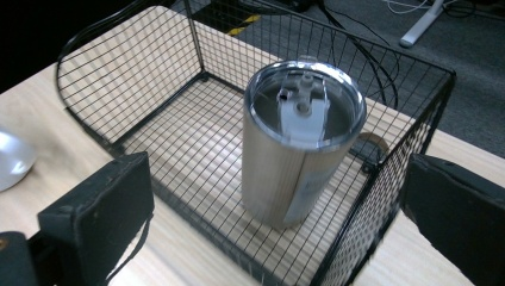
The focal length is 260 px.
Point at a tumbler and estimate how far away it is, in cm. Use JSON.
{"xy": [298, 161], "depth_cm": 17.9}
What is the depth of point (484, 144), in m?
1.072
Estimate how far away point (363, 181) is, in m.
0.331
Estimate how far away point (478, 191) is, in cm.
6.2
